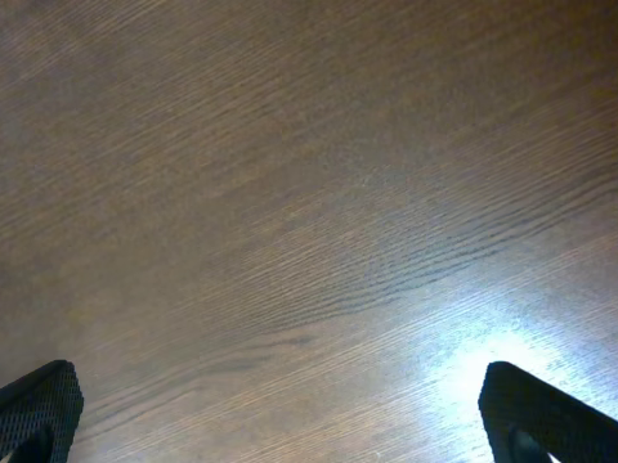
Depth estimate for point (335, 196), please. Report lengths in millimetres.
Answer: 321 mm
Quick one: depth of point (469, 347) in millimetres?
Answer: 342 mm
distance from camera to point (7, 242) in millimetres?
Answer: 313 mm
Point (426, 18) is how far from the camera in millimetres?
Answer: 307 mm
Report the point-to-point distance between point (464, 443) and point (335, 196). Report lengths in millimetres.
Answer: 231 mm
